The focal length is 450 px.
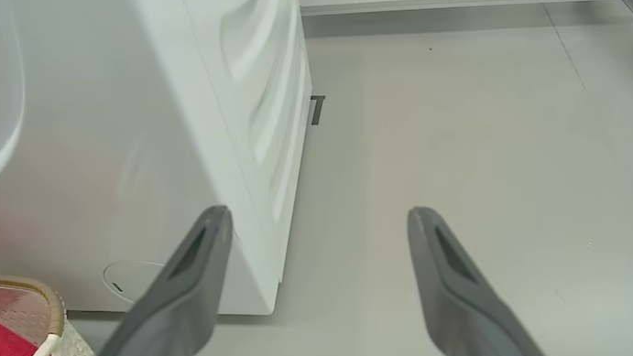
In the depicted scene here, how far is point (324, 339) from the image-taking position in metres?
0.494

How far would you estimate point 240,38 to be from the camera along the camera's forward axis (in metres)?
0.430

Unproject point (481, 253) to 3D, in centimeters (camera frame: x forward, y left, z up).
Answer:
(55.8, -20.0, -9.3)

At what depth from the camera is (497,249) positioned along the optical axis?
1.837 feet

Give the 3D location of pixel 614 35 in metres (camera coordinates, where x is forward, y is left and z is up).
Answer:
(0.870, -0.552, 0.267)

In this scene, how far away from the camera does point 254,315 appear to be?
1.719 ft

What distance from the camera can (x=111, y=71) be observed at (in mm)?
272

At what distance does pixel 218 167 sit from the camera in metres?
0.347

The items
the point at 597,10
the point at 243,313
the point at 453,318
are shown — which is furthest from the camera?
the point at 597,10

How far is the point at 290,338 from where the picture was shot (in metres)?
0.500

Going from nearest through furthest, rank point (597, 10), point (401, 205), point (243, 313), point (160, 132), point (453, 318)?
point (453, 318) < point (160, 132) < point (243, 313) < point (401, 205) < point (597, 10)

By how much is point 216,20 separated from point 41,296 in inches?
11.80

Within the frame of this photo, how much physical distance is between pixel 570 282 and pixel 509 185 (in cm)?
16.4

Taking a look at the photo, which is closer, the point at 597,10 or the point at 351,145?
the point at 351,145

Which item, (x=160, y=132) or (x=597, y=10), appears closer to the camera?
(x=160, y=132)

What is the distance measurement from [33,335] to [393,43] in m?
0.812

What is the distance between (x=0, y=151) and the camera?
339 mm

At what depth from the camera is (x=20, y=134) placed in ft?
1.016

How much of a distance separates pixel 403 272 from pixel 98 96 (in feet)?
1.312

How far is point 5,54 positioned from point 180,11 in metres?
0.116

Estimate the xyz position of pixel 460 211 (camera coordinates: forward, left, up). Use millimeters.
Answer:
(611, -189, -45)

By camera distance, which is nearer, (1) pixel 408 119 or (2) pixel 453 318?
(2) pixel 453 318

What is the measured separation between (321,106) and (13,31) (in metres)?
0.597
